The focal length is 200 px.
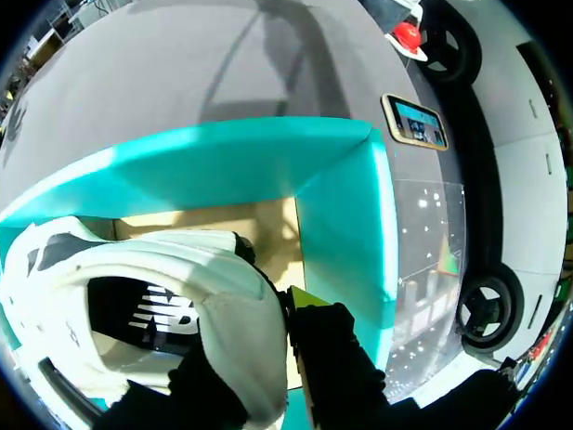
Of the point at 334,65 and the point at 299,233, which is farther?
the point at 334,65

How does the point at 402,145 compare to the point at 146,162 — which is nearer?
the point at 146,162

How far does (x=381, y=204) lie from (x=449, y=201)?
12.89 inches

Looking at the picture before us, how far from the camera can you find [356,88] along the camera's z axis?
0.772 ft

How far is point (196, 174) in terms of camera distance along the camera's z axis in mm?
89

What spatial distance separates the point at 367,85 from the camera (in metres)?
0.24

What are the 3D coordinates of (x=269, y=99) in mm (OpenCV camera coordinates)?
(-20, -139, 208)

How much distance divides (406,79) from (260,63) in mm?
287

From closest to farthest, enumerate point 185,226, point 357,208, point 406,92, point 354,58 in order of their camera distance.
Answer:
point 357,208 → point 185,226 → point 354,58 → point 406,92

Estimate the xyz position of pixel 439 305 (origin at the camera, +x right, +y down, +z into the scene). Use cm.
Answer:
(30.4, 17.7, 26.9)

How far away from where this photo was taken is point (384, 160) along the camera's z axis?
76 millimetres

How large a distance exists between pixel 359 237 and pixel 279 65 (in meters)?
0.25

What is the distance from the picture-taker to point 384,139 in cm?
24.1

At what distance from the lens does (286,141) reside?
0.07m

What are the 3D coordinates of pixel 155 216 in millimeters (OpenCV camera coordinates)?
(-138, 2, 175)

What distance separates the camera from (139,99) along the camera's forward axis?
0.17 metres

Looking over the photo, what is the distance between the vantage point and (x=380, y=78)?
0.814 feet

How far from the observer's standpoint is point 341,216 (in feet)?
0.37

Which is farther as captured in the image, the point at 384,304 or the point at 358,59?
the point at 358,59

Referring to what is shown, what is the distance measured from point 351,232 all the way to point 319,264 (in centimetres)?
6.8

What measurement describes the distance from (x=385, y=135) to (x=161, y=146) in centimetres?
28.0

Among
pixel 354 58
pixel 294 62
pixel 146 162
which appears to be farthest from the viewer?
pixel 354 58

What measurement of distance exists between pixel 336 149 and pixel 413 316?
327 millimetres
